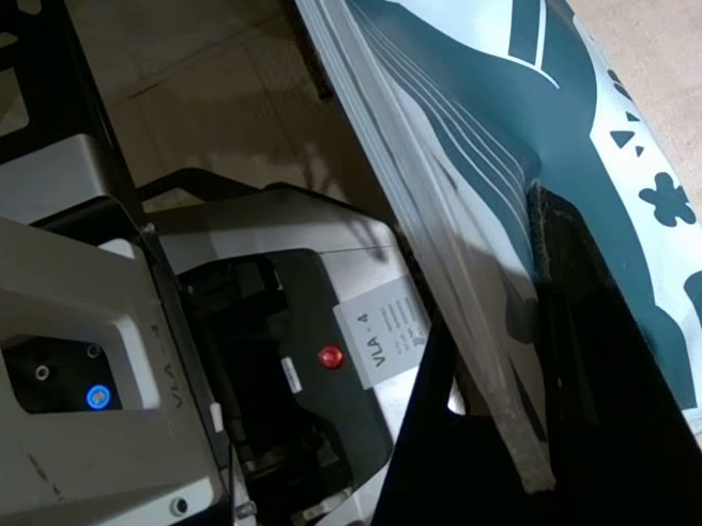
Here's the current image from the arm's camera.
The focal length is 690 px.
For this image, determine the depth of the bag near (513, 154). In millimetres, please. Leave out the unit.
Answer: 116
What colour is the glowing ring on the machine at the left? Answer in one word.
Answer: Blue
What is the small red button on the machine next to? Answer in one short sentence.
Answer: The red button is next to a label with printed text.
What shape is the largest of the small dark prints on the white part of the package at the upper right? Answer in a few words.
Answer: A flower shape
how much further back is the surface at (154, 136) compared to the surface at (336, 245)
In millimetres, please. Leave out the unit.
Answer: 374
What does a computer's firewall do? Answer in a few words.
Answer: Blocks unwanted network traffic
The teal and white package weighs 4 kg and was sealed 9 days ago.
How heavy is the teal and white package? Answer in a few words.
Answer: 4 kg
